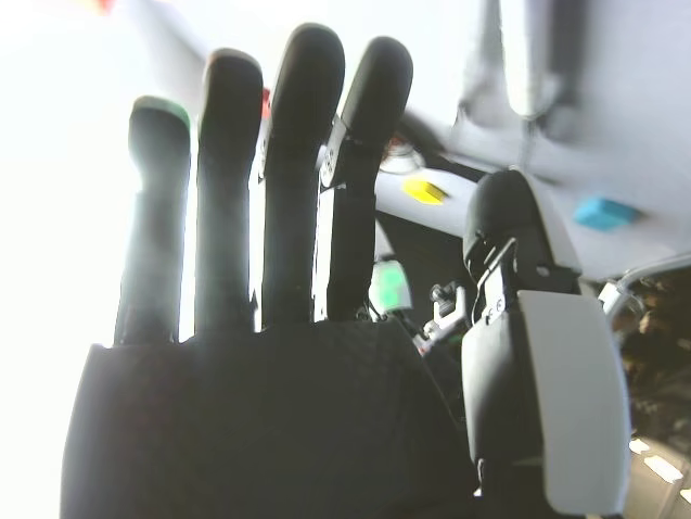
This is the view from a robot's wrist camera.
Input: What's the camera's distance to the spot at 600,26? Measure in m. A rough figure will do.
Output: approx. 0.18 m
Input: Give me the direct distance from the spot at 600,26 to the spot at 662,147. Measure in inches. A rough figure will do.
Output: approx. 5 in
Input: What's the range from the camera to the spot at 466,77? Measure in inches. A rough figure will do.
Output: approx. 11 in
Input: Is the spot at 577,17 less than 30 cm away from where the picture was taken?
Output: yep
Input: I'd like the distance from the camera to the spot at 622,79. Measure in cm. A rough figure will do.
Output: approx. 21 cm
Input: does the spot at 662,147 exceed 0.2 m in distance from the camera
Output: yep
